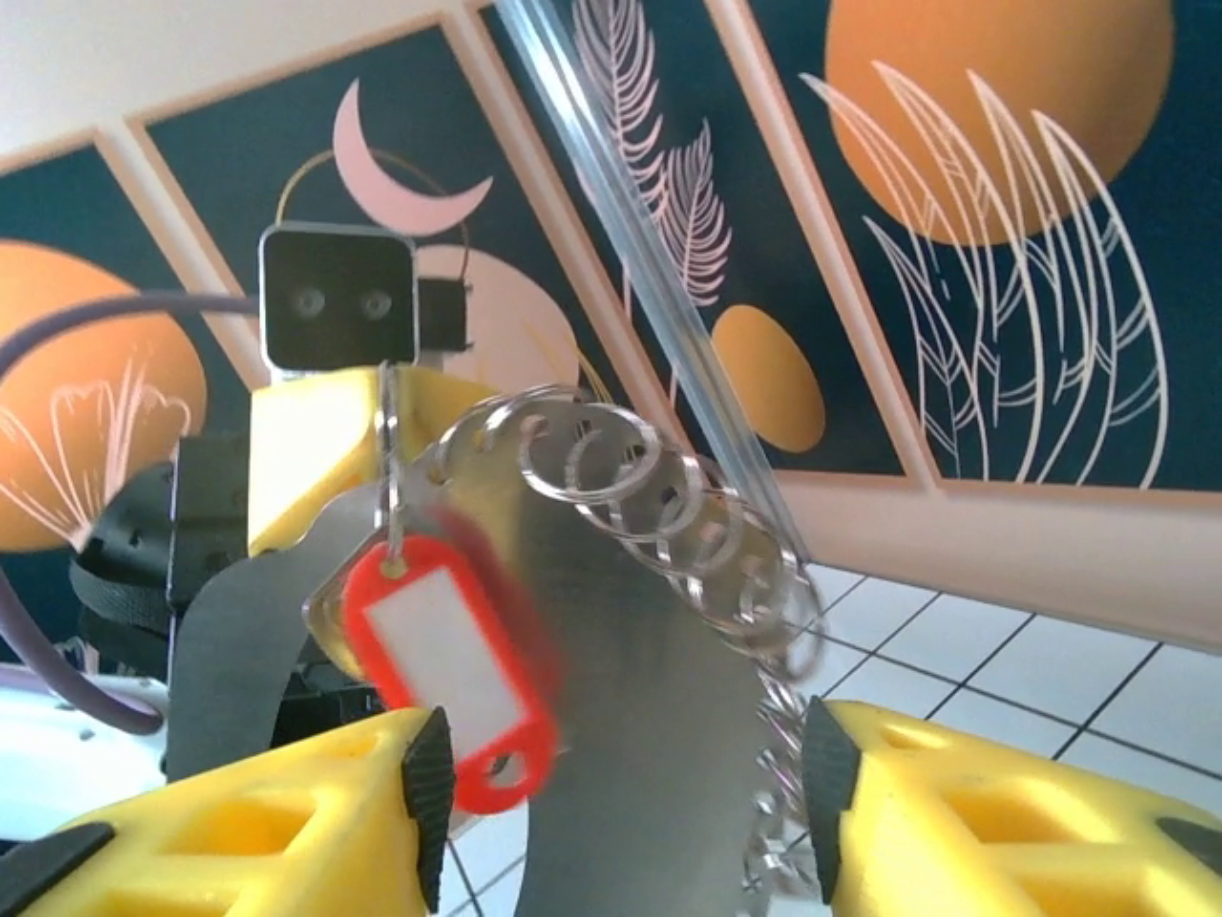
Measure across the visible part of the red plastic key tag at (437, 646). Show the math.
True size ≈ 4.8 cm
Edges: (370, 550), (538, 789)
Size in pixels = √((538 − 370)² + (789 − 550)²) = 292 px
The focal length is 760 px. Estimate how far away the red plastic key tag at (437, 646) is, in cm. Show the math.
Distance = focal length × true size / size in pixels = 760 × 4.8 / 292 = 12.5 cm
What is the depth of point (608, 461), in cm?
12.6
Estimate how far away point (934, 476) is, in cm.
68.7
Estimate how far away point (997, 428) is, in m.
0.599
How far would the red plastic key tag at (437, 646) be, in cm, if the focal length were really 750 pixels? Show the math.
Distance = focal length × true size / size in pixels = 750 × 4.8 / 292 = 12.3 cm
